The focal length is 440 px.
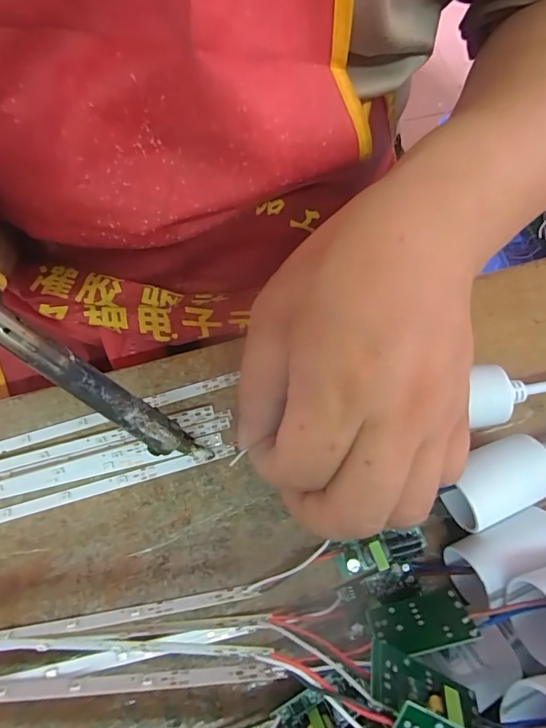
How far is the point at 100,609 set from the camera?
183mm

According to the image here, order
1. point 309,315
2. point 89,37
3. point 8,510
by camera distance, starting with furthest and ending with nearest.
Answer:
point 8,510, point 89,37, point 309,315

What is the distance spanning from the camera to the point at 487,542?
0.174 meters

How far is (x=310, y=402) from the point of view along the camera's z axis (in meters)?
0.143

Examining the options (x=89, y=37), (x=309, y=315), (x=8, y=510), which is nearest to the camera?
(x=309, y=315)

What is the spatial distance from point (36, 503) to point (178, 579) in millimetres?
72

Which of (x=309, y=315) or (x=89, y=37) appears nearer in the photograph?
(x=309, y=315)

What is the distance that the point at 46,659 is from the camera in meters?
0.175

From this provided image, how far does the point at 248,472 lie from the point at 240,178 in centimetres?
13.5

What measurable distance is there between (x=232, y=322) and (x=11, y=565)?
0.178m

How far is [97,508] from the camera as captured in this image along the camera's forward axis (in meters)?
0.195

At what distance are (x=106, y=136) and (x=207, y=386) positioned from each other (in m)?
0.116

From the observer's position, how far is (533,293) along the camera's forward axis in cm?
23.9

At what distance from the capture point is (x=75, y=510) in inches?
7.65

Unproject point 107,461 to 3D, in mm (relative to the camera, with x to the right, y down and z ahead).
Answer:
(-75, 44, 197)

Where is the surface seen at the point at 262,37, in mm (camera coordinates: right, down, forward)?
(-4, -131, 175)

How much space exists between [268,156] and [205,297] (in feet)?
0.323

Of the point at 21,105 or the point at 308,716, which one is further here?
the point at 21,105

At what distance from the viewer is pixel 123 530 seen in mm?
193

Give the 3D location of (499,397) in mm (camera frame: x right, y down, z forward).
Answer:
(102, 15, 198)

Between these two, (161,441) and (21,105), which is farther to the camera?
(21,105)

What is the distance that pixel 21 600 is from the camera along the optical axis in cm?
18.1

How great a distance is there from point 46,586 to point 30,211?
0.550 ft
